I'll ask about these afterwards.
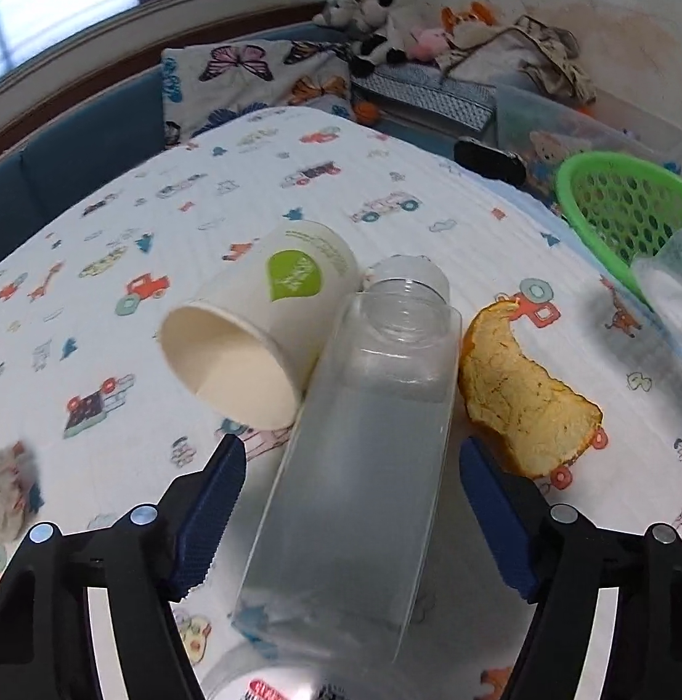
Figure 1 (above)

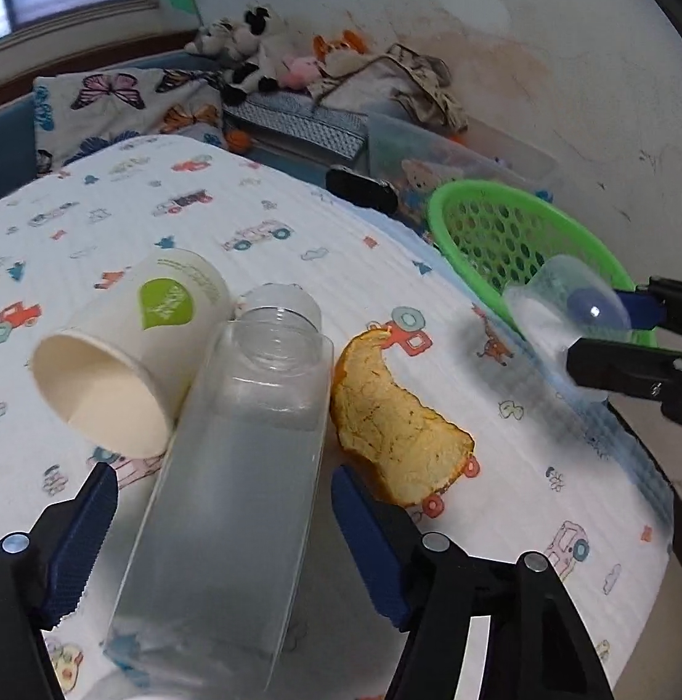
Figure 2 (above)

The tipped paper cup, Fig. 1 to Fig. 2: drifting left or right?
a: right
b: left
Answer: b
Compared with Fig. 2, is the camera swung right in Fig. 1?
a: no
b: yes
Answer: a
